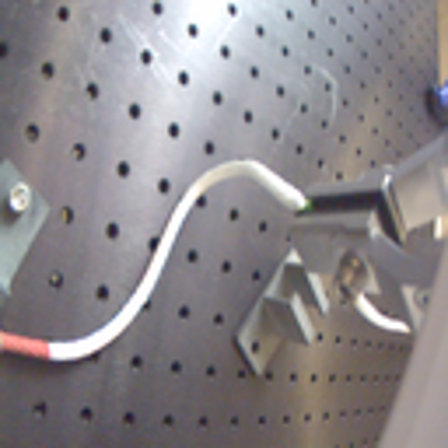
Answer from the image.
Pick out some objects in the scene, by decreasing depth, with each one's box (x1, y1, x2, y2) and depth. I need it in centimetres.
gray plastic bracket: [234, 248, 329, 374], 23.1 cm
gray plastic bracket: [0, 161, 49, 308], 15.1 cm

